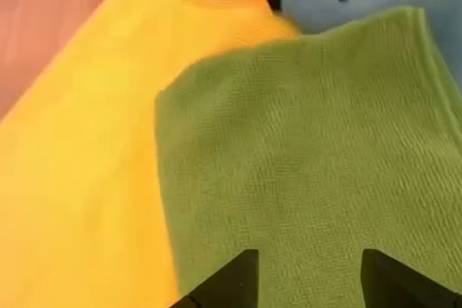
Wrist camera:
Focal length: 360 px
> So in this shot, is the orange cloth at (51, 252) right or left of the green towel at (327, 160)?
Left.
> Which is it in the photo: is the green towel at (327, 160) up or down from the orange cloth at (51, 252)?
Up.
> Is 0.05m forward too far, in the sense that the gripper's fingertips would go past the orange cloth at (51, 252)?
No.
